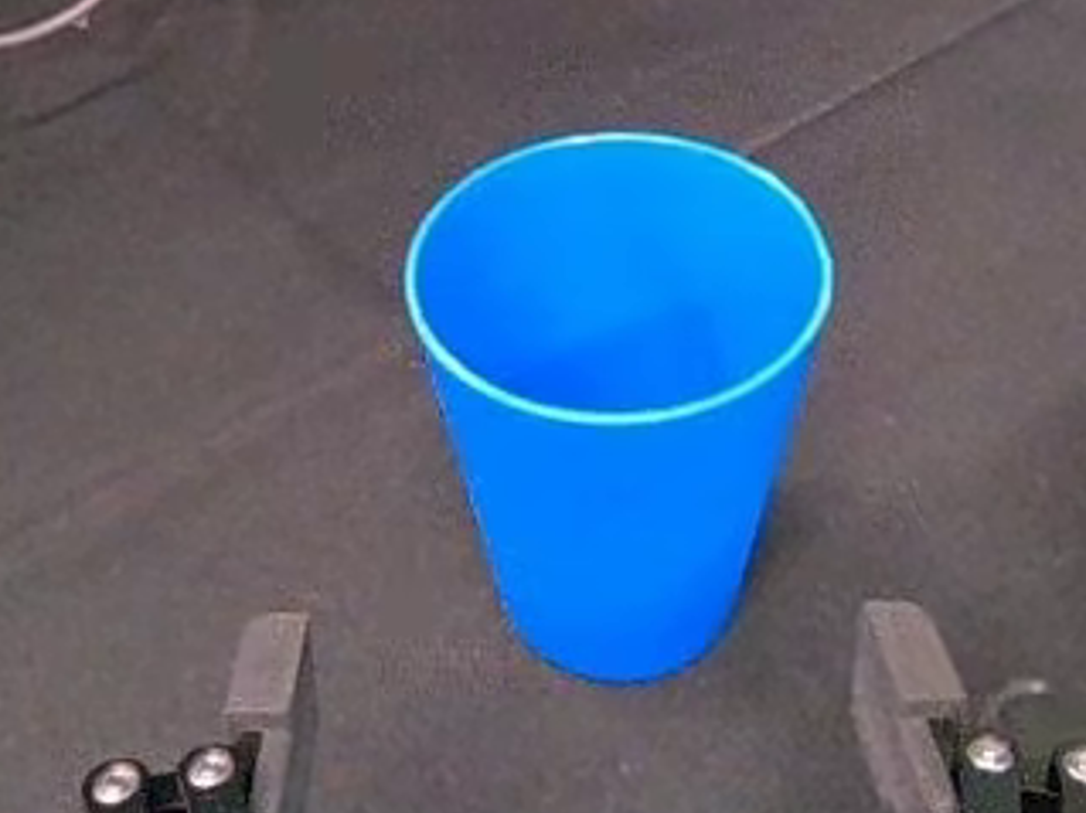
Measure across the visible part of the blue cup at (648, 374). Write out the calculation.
True size ≈ 8.9 cm
Edges: (573, 137), (728, 623)
Size in the image = √((728 − 573)² + (623 − 137)²) = 510 px
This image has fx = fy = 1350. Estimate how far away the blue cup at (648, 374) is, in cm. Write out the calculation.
Distance from the camera = focal length × true size ÷ size in the image = 1350 × 8.9 ÷ 510 = 23.6 cm
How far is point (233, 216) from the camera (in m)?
0.346
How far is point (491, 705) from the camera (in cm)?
23.7
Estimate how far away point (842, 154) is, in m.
0.349
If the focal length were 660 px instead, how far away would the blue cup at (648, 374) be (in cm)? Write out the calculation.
Distance from the camera = focal length × true size ÷ size in the image = 660 × 8.9 ÷ 510 = 11.5 cm
